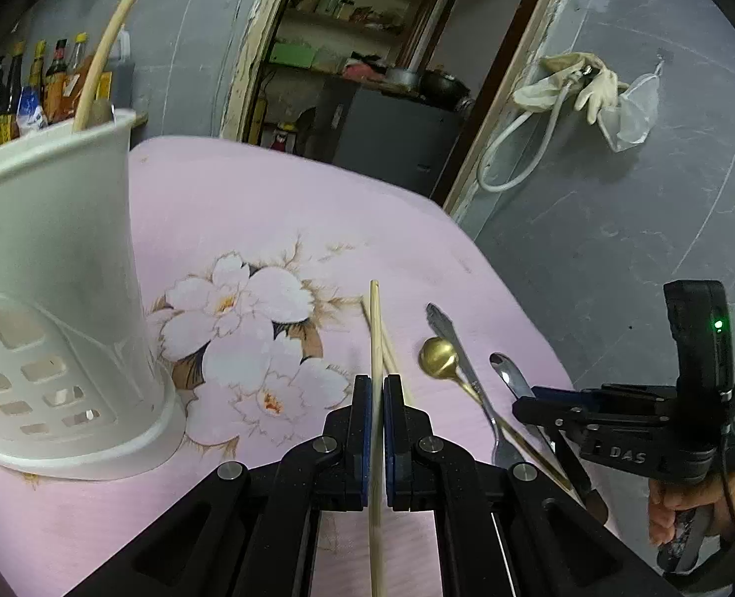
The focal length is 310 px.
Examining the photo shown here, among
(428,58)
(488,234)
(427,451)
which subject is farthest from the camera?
(428,58)

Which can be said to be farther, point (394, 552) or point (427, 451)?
point (394, 552)

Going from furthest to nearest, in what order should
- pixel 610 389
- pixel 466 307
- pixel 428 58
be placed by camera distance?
pixel 428 58 → pixel 466 307 → pixel 610 389

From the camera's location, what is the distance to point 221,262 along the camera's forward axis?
0.667ft

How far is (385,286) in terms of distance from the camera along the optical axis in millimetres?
247

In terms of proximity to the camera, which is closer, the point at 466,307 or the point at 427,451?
the point at 427,451

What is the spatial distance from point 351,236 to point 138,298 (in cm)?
22.4

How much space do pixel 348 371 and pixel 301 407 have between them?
0.04 metres

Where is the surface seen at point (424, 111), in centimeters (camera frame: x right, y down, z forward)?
(21.9, -73.8, 102.5)

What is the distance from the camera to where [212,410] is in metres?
0.13

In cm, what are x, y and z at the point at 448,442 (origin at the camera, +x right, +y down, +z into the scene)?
(2.3, 4.1, 7.8)

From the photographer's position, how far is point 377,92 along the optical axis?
92.4 cm

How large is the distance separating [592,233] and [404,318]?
67.7 cm

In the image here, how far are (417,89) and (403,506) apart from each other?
1463 millimetres

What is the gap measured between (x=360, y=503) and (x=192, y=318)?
0.15 metres

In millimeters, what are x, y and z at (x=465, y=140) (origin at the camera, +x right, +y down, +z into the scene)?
(316, -521, 868)

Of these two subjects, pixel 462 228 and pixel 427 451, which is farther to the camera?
pixel 462 228

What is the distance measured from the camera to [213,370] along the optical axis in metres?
0.14

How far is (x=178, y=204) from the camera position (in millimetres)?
234

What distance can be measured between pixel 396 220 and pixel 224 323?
0.24m

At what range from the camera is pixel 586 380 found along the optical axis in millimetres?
591

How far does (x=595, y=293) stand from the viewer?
1.941ft

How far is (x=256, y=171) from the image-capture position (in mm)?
320
